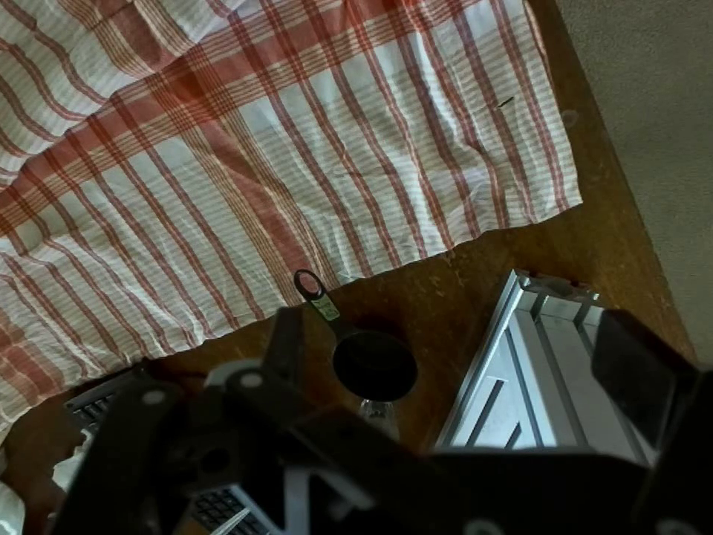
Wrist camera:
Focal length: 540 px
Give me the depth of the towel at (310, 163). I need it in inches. Estimated at 18.4 inches.
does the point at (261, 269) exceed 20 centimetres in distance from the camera yep
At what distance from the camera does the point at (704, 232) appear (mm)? 1314 millimetres.
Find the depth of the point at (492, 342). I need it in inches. It's roughly 19.4 inches from the lens.
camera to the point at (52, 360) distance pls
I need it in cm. Depth: 59.4 centimetres.
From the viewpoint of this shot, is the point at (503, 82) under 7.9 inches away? nope
